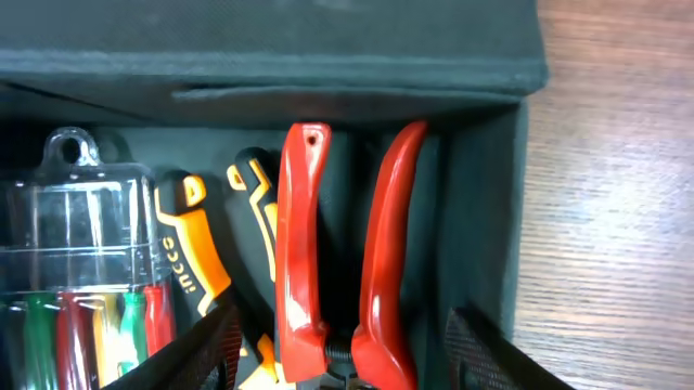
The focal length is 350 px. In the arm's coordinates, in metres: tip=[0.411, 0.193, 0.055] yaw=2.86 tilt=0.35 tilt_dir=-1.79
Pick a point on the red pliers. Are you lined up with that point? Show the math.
Red pliers: at (382, 359)
Going straight down, the gripper lands at: (345, 279)
Offset right in the image ≈ 0.011 m
Offset up in the image ≈ -0.018 m
Image right, in the arm's axes = (cos(yaw), sin(yaw)) = (cos(2.86), sin(2.86)) = (-0.961, 0.278)
Image up, in the arm's axes = (-sin(yaw), cos(yaw)) = (-0.278, -0.961)
Move = offset right × image right + offset up × image up = 0.011 × (-0.961, 0.278) + (-0.018) × (-0.278, -0.961) = (-0.006, 0.020) m
Goal = tip + move = (0.411, 0.193) + (-0.006, 0.020) = (0.405, 0.213) m
Length of the move = √((-0.006)² + 0.020²) = 0.021 m
Lined up (within 0.02 m)? 0.021 ≥ 0.02, so no
